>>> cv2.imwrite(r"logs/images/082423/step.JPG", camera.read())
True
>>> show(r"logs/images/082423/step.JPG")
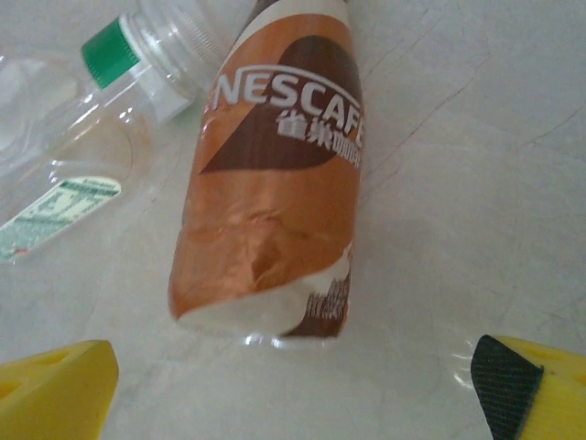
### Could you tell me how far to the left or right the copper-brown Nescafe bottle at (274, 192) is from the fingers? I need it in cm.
0.5 cm left.

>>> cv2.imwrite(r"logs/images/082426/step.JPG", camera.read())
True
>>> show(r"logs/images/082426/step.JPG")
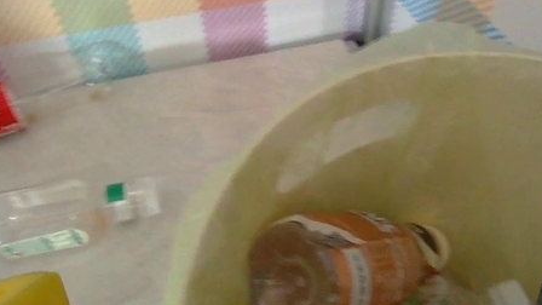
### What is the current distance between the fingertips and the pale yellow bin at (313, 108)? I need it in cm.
13.1 cm.

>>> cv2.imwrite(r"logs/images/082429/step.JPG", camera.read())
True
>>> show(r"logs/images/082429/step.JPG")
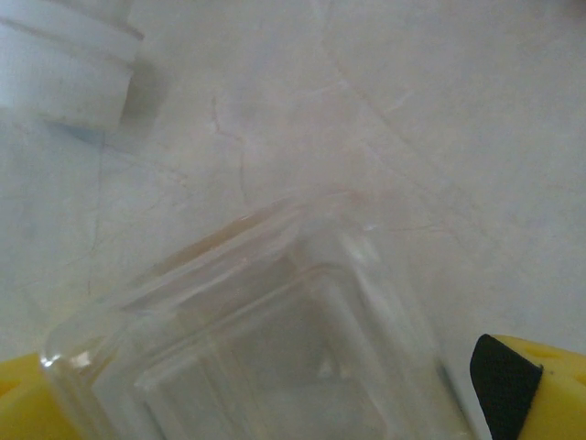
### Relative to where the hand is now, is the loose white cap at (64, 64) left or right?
Left.

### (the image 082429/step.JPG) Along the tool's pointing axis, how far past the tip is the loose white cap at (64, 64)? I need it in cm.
0.8 cm.

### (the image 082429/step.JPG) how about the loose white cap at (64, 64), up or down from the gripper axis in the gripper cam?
Up.

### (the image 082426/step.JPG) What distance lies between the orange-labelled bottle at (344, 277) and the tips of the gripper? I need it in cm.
11.3 cm.

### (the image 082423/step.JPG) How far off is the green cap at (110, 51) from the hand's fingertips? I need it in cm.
12.1 cm.

